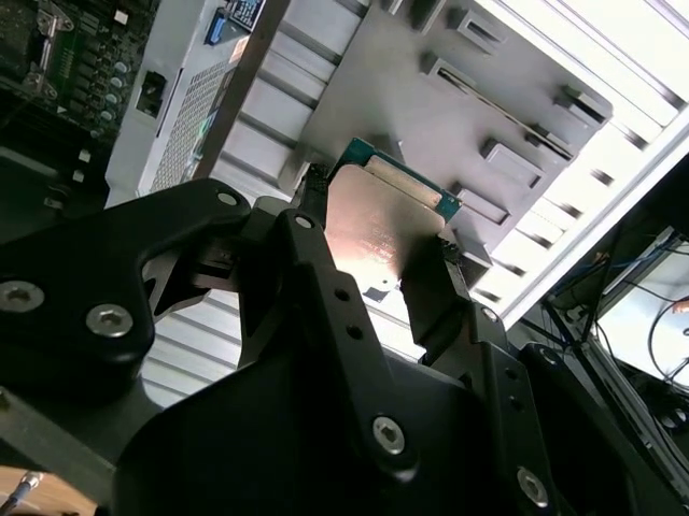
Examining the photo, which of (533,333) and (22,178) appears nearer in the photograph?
(22,178)

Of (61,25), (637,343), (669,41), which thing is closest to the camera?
(61,25)

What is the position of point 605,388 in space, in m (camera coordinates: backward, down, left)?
(-1.079, 0.339, -0.671)

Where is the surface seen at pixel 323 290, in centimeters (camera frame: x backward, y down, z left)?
(-8.4, 0.7, 0.4)

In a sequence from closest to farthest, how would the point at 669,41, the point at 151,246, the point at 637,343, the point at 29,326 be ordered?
1. the point at 29,326
2. the point at 151,246
3. the point at 669,41
4. the point at 637,343

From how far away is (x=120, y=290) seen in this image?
2.73 inches

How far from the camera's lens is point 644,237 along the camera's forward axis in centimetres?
129.7

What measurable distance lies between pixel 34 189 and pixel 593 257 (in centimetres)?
149.5

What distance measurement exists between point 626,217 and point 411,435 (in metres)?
1.506

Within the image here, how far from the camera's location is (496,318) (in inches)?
4.68

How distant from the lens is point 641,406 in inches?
43.68

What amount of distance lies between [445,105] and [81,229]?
0.329 m

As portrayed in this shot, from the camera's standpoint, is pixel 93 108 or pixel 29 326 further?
pixel 93 108

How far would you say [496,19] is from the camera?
1.026 feet

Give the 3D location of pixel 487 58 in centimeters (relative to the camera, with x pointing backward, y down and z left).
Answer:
(-33.4, -15.6, -11.4)

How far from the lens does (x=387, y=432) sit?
2.51 inches

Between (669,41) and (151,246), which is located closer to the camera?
(151,246)

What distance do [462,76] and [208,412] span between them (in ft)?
1.057

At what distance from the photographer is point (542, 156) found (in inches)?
14.66

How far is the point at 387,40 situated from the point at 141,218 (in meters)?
0.299

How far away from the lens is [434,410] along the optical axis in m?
0.080

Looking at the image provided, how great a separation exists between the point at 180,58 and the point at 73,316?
0.518ft

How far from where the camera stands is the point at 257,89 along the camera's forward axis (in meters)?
0.352
